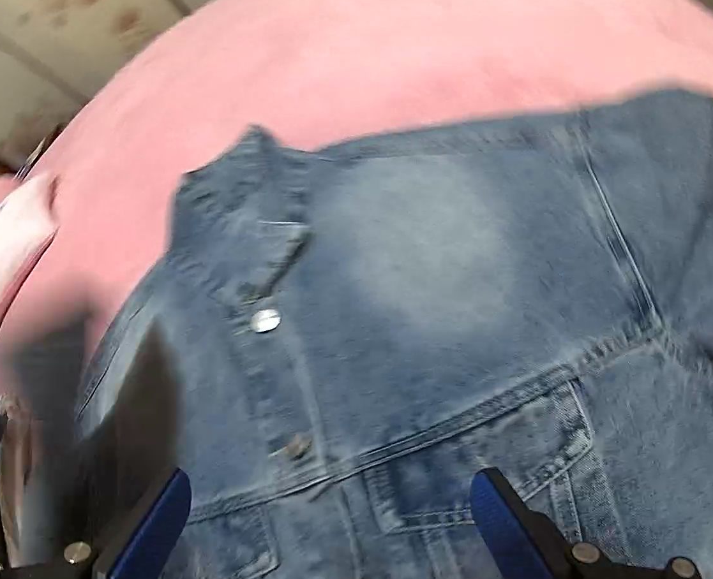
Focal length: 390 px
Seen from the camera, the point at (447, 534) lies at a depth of 156 millimeters.
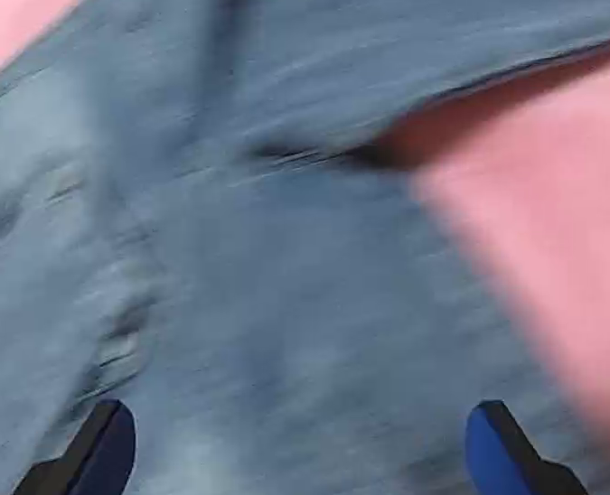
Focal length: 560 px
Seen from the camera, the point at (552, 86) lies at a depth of 210 millimeters.
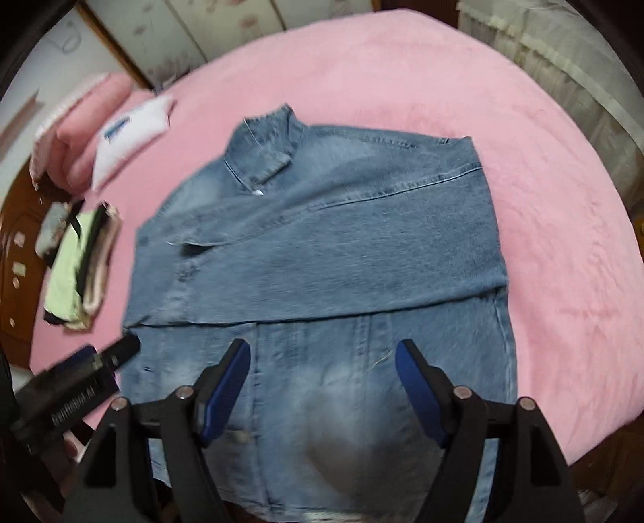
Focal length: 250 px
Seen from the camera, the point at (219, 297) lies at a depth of 296 millimeters.
